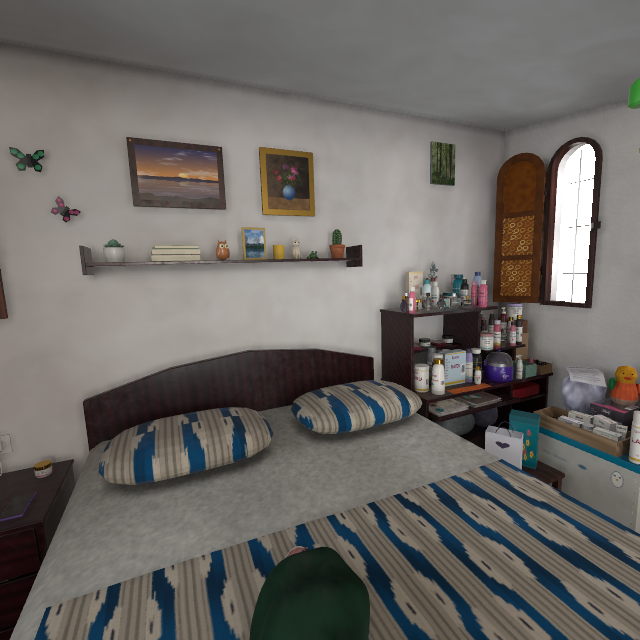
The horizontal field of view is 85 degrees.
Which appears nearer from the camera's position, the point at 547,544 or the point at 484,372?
the point at 547,544

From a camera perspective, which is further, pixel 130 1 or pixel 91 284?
pixel 91 284

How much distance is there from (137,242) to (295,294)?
831 millimetres

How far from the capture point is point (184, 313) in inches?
69.88

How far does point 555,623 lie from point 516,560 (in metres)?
0.162

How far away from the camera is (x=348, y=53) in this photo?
1.415 m

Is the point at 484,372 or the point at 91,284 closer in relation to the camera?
the point at 91,284

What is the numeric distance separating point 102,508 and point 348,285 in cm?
156.2

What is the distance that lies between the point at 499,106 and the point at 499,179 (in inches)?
20.15

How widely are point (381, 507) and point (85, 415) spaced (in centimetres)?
137.6

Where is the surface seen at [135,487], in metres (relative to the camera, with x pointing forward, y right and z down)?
(1.272, -0.669, 0.607)

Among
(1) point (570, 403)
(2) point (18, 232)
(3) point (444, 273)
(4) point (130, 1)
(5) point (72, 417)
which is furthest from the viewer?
(3) point (444, 273)

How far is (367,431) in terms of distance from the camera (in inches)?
64.89

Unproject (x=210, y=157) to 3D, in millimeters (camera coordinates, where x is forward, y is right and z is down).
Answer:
(1722, -538, -798)

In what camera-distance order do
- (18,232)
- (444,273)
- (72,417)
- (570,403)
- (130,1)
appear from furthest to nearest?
(444,273)
(570,403)
(72,417)
(18,232)
(130,1)

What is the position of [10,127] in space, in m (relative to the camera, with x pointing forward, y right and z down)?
(1.427, -1.259, -0.783)

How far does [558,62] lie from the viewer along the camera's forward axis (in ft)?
4.767

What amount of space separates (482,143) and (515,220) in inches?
23.14

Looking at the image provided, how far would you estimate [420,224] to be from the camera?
229.6 centimetres

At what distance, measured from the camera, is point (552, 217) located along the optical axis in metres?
2.259

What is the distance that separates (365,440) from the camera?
5.125 ft

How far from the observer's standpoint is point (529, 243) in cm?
233.0

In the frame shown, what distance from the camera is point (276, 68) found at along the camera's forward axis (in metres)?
1.566
